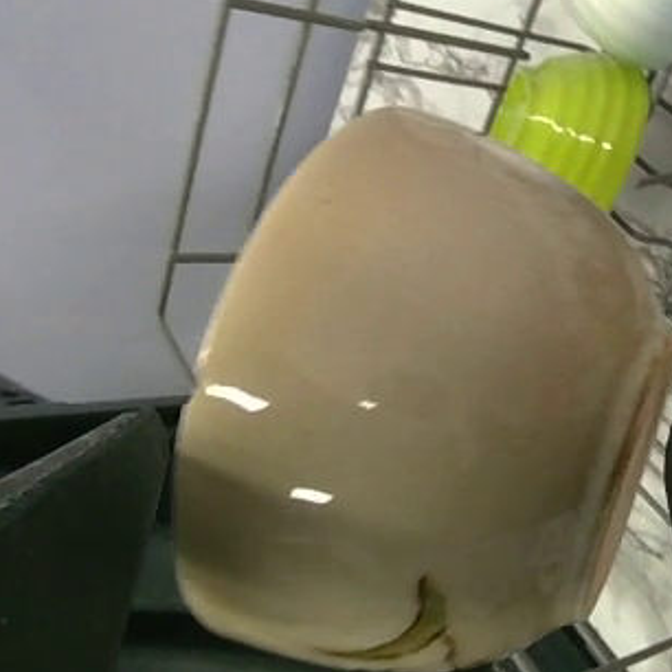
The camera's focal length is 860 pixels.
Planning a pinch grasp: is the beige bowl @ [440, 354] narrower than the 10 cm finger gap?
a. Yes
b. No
a
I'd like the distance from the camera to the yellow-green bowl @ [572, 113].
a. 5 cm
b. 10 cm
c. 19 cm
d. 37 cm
d
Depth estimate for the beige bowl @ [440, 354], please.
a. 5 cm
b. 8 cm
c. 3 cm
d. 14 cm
d
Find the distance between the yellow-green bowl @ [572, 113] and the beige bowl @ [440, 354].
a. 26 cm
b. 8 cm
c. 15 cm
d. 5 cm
a
